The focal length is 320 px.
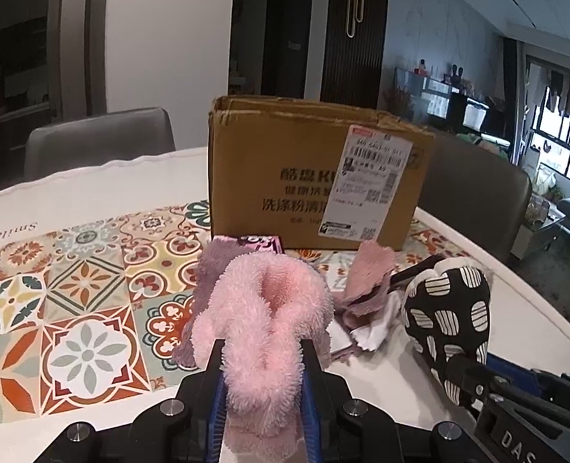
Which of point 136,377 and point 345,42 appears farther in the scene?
point 345,42

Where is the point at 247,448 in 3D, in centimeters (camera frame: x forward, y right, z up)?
(9.6, -1.3, -8.0)

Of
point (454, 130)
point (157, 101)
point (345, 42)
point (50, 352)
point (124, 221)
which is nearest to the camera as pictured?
point (50, 352)

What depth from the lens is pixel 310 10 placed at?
2396mm

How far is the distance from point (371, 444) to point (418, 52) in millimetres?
3621

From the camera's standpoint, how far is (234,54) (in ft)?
12.06

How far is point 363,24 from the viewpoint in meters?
2.33

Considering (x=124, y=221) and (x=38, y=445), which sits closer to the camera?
(x=38, y=445)

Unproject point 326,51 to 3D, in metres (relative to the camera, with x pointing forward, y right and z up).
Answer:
(2.353, 0.370, 1.536)

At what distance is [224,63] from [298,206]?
1349mm

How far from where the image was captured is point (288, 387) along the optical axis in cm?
8.7

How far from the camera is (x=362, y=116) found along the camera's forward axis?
42.3 cm

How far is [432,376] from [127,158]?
2.292 ft

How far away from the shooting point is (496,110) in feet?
11.58

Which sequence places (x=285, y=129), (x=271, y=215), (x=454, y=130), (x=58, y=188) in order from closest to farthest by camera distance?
(x=285, y=129) → (x=271, y=215) → (x=58, y=188) → (x=454, y=130)

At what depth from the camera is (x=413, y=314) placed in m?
0.19

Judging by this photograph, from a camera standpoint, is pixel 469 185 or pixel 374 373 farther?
pixel 469 185

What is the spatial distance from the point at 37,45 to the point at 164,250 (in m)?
3.60

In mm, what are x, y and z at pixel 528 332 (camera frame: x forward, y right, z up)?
(266, 283, -103)

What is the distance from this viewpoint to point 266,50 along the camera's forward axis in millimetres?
3223

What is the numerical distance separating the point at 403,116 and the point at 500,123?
221.3 cm

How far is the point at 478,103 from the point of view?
3.32 metres

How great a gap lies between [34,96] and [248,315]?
147.88 inches
